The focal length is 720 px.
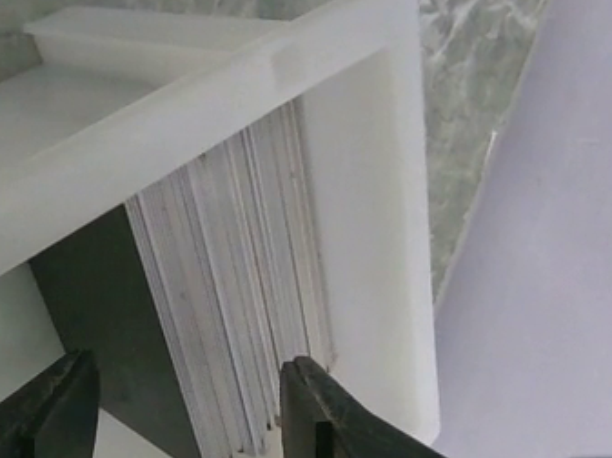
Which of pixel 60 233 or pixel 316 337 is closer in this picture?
pixel 60 233

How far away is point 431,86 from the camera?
28.9cm

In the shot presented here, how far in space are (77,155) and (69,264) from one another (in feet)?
0.23

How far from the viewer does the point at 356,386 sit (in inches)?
7.46

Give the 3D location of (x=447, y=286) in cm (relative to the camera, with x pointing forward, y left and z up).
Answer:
(38.9, -7.4, -3.1)

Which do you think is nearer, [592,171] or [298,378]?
[298,378]

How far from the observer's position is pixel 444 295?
14.76 inches

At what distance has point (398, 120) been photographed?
14.1 cm

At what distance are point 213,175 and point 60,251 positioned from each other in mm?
42

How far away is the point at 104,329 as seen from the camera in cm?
15.9

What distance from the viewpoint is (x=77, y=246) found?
0.15m

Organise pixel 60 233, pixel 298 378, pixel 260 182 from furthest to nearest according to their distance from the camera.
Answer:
pixel 260 182 → pixel 298 378 → pixel 60 233

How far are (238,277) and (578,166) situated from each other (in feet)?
0.91

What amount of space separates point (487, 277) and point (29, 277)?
0.27m

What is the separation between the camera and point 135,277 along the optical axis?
0.443 ft

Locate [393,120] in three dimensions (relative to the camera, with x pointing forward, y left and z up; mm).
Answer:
(141, -16, 20)

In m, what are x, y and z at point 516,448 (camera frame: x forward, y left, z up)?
(0.365, -0.105, -0.110)

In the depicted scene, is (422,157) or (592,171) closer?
(422,157)

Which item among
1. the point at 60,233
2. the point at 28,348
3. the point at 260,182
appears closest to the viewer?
the point at 60,233

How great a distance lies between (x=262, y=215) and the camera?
0.15m

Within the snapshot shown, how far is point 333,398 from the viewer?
0.11m

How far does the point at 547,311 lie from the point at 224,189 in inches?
10.75

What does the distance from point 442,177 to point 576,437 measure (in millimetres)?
145
